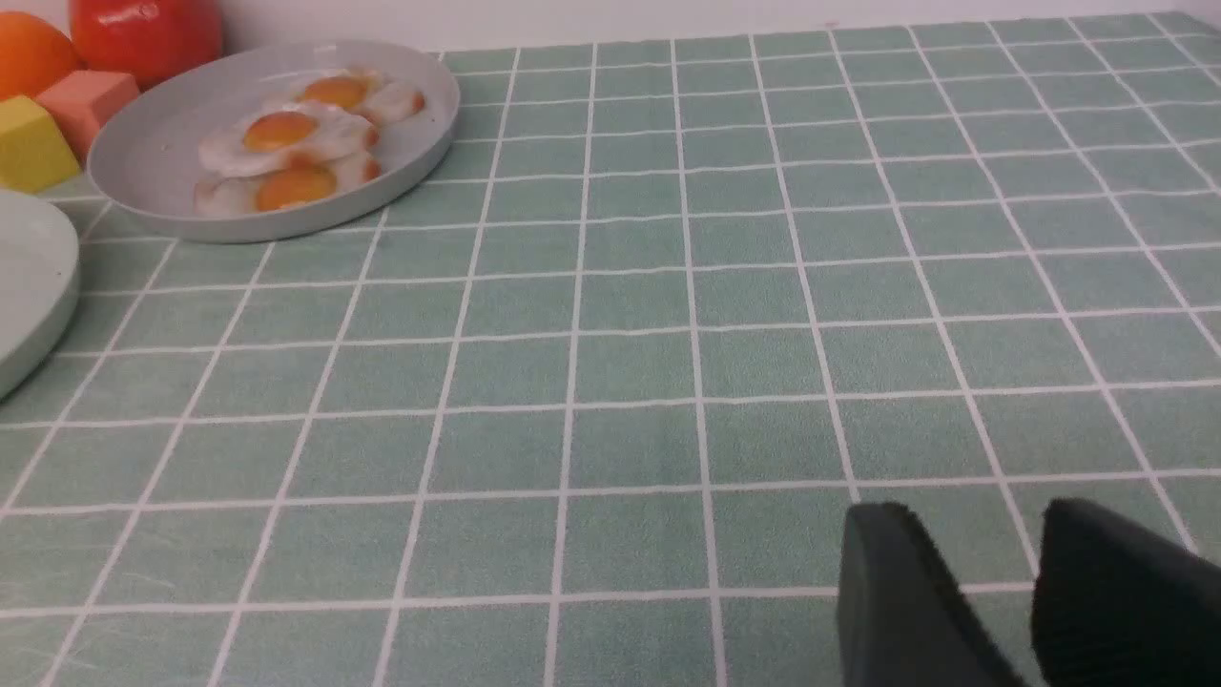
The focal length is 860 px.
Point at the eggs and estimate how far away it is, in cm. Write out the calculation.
Position in the image: (285, 134)
Edges: (198, 153), (368, 121)
Apparent size = √((368 − 198)² + (153 − 121)²) = 173 px
Physical size ≈ 8.6 cm
Depth = focal length × physical size / apparent size = 860 × 8.6 / 173 = 42.8 cm
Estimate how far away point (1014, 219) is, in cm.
38.9
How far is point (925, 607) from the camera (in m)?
0.090
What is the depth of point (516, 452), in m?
0.305
